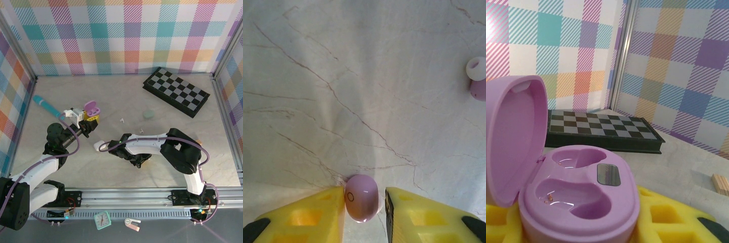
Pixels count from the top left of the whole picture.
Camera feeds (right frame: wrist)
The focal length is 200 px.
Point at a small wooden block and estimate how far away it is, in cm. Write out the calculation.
Position in the image: (723, 184)
Edge pixels: (716, 174), (727, 195)
Span in the image = √((727 − 716)² + (195 − 174)²) = 24 px
True span ≈ 5.8 cm
Distance from the camera = focal length × true span / span in the image = 200 × 5.8 / 24 = 48.3 cm
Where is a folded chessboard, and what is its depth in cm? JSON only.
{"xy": [602, 129], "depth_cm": 60.7}
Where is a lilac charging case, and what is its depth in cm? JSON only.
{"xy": [576, 197], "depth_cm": 6.8}
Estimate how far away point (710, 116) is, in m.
0.700
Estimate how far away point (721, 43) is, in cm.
63.7
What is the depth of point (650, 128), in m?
0.657
